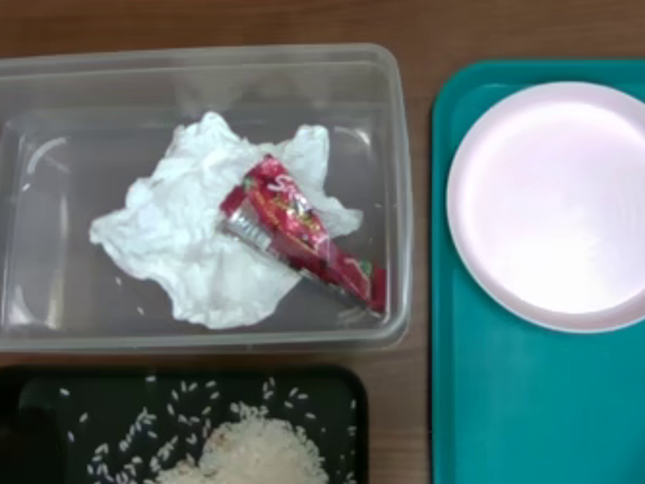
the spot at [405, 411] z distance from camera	451 mm
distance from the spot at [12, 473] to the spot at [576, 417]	422 mm
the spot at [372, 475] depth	445 mm
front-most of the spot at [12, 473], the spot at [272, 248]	the spot at [12, 473]
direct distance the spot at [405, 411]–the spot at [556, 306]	132 mm
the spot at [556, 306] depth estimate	447 mm
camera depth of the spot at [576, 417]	435 mm
